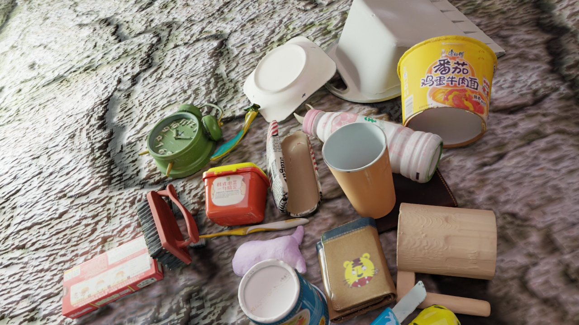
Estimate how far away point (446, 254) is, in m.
0.447
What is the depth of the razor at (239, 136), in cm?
73.4
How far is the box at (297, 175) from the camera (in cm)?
62.5
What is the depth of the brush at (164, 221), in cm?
63.6
